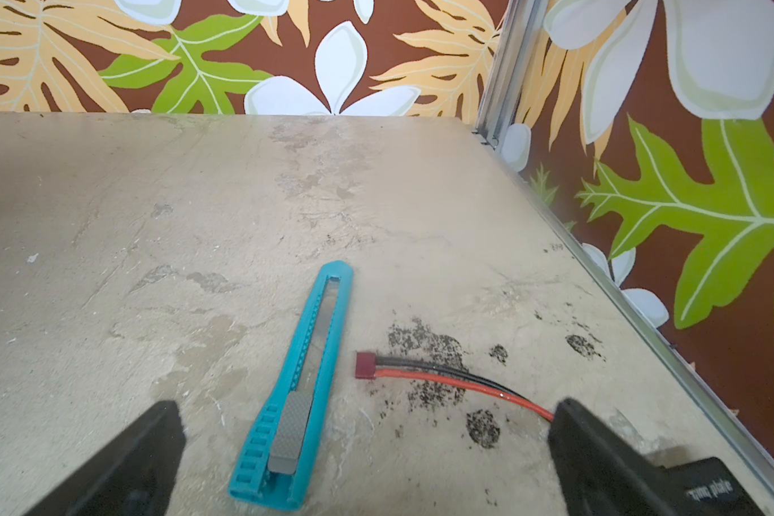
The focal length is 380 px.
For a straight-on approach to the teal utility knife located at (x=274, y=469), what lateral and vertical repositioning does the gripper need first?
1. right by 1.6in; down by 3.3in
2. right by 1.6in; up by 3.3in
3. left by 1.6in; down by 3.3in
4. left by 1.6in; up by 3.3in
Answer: 3
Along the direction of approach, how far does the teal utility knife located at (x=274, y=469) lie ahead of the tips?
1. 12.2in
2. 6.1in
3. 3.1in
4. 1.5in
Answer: 4
